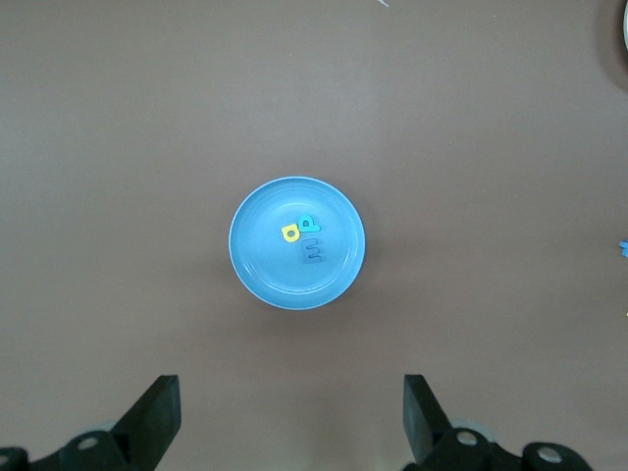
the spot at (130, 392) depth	61.5 centimeters
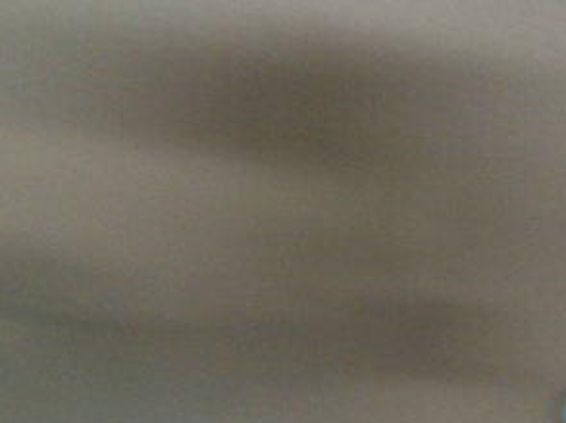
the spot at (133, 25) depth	21.0 centimeters
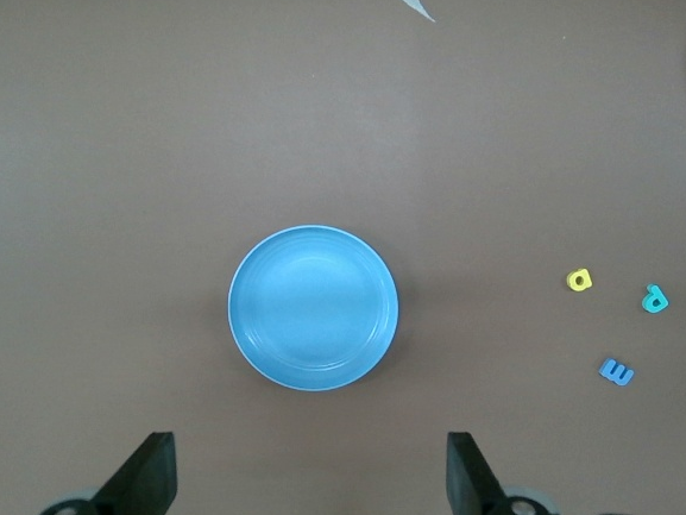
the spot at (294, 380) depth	54.4 centimeters
